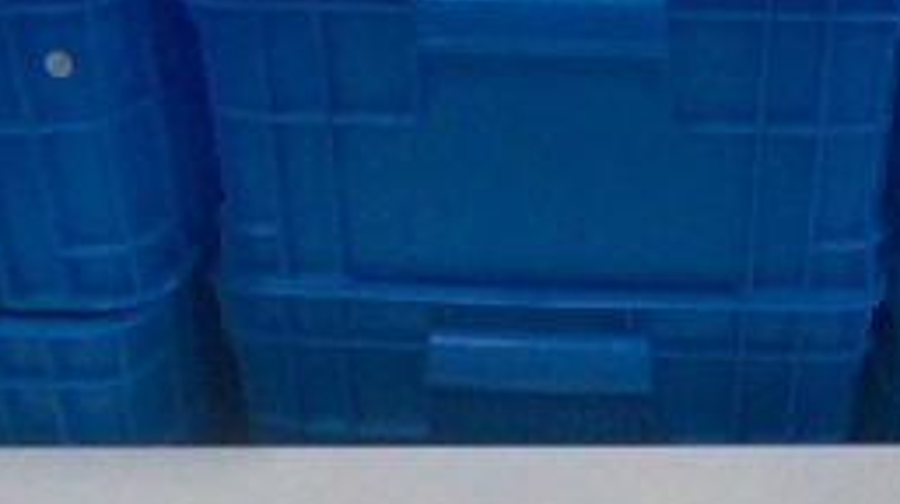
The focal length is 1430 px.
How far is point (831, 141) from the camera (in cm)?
60.5
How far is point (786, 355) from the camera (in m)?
0.65
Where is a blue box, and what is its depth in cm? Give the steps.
Pixel: (611, 106)
Endpoints: (206, 41), (895, 55)
Size in the image = √((895 - 206)² + (55 - 41)²) = 689 px
True size ≈ 28.6 cm
Depth = focal length · true size / size in the image = 1430 · 28.6 / 689 = 59.4 cm
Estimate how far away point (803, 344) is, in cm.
65.0
